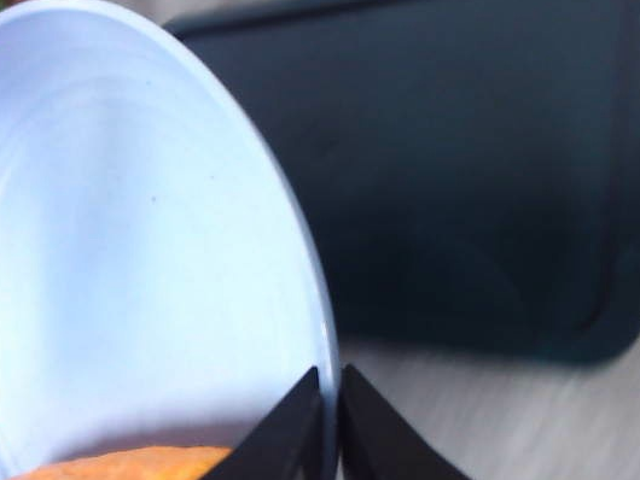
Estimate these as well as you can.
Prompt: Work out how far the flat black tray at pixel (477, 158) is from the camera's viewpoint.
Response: 22.2 cm

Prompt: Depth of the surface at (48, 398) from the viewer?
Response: 17.4 cm

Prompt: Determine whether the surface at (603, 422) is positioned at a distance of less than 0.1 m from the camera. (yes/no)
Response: No

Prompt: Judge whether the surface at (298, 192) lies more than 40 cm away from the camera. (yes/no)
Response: No

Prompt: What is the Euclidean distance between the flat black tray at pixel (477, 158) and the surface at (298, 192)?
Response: 8.5 cm

